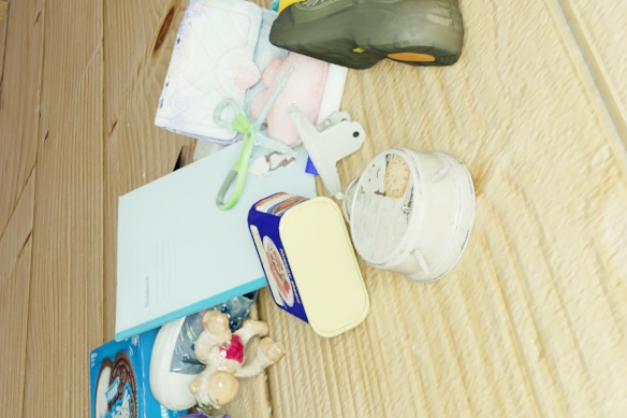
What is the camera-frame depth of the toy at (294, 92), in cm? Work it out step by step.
Edges: (306, 56), (276, 140)
Physical size parallel to the image plane: about 9.1 cm
Apparent size = sqrt((306 - 276)^2 + (140 - 56)^2) = 89 px
Focal length: about 990 px
Distance from the camera = focal length * physical size / apparent size = 990 * 9.1 / 89 = 101.2 cm
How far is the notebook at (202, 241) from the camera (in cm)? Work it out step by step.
Edges: (115, 265), (316, 190)
Physical size parallel to the image plane: about 22.1 cm
Apparent size = sqrt((316 - 115)^2 + (265 - 190)^2) = 215 px
Distance from the camera = focal length * physical size / apparent size = 990 * 22.1 / 215 = 101.8 cm
